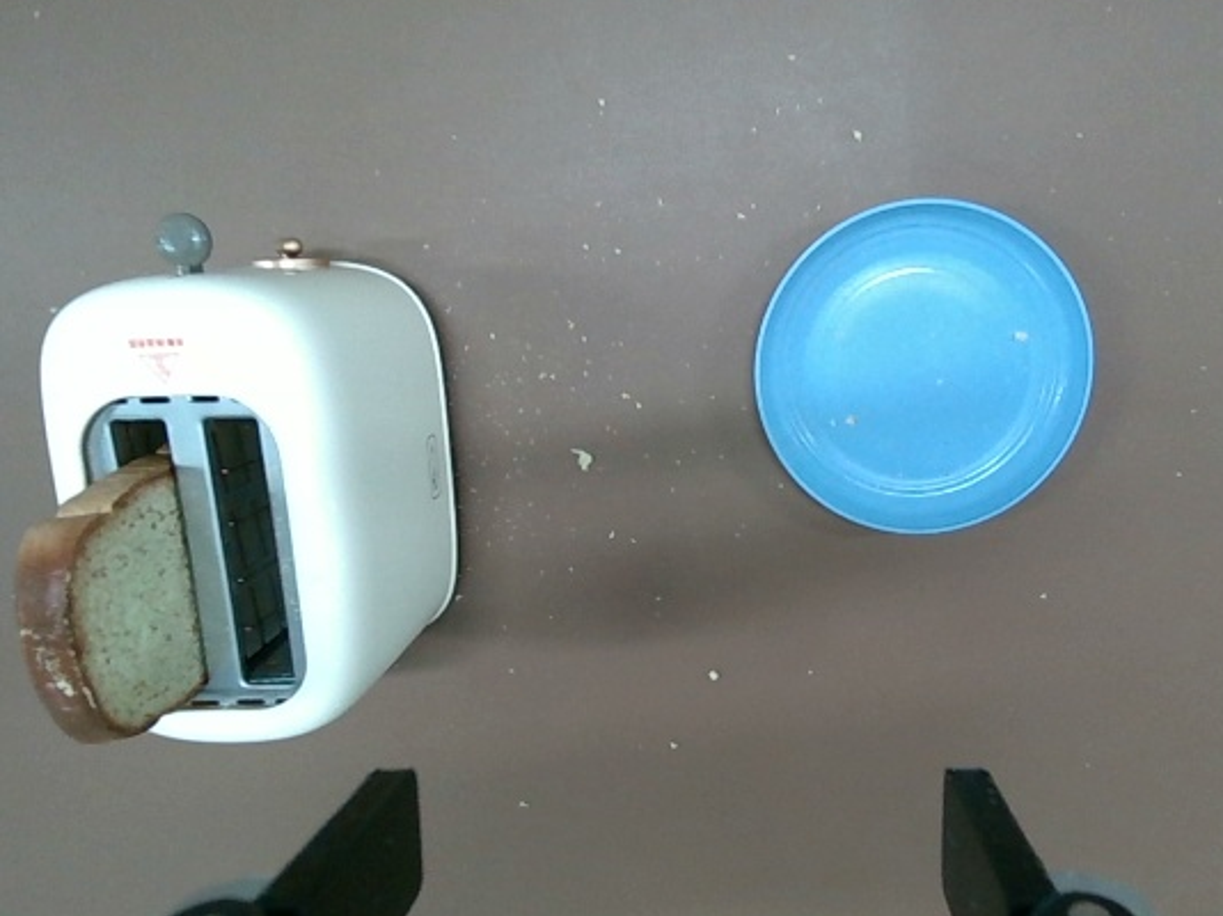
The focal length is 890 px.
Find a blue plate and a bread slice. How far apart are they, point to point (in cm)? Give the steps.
Blue plate: pixel (924, 367), depth ≈ 53.8 cm
Bread slice: pixel (104, 578), depth ≈ 35.1 cm
Difference in the image plane ≈ 37.9 cm
Depth difference = 53.8 - 35.1 = 18.7 cm
Total distance = sqrt(difference in the image plane^2 + depth difference^2) = sqrt(37.9^2 + 18.7^2) = 42.3 cm
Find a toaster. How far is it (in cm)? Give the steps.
Position in the image: (282, 374)
Edge pixels: (230, 268), (277, 737)
Apparent size = sqrt((277 - 230)^2 + (737 - 268)^2) = 471 px
Real size ≈ 21.9 cm
Depth = focal length * real size / apparent size = 890 * 21.9 / 471 = 41.4 cm
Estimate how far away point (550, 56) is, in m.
0.504
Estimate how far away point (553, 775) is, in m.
0.606
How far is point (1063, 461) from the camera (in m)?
0.559
